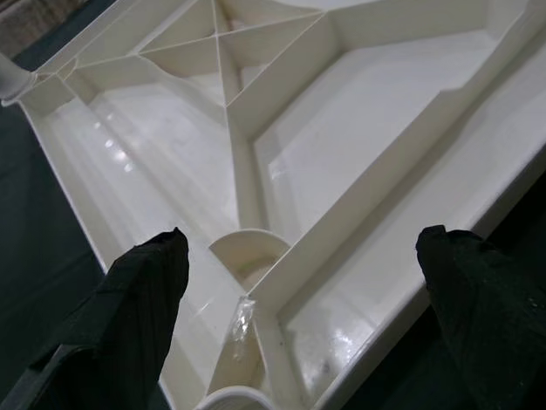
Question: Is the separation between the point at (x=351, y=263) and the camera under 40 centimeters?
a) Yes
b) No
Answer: a

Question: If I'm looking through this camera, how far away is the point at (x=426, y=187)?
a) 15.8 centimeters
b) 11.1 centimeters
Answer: a

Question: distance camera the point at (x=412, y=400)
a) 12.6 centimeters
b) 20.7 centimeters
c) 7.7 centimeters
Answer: a

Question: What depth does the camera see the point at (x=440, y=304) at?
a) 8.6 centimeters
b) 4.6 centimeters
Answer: a

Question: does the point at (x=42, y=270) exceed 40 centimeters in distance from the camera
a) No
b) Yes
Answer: a

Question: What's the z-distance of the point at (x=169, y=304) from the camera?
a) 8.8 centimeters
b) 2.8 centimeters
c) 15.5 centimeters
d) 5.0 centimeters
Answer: a

